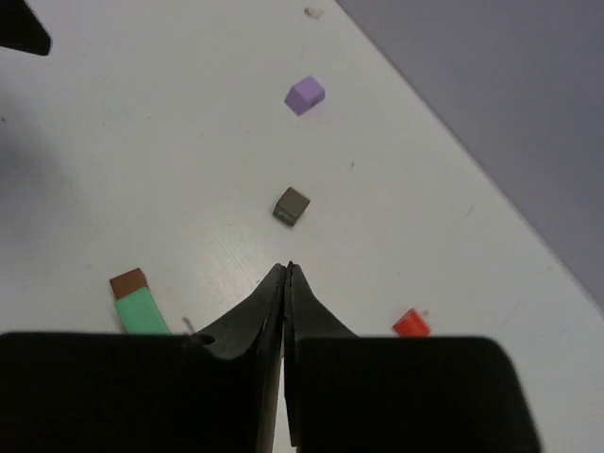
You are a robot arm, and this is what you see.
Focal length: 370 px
checking depth order, point [13, 241] or point [91, 134] nearer the camera?
=> point [13, 241]
Of point [522, 17] and point [512, 260], which sits deeper in the scene?
=> point [512, 260]
How long would a straight line from the dark cube at [291, 207] to point [522, 17] be?
=> 0.321 meters
Would you say the dark cube at [291, 207] lies more than 0.8 meters from where the camera is? (Y/N)
=> N
What is the distance between the camera and point [230, 219]?
=> 0.426 meters
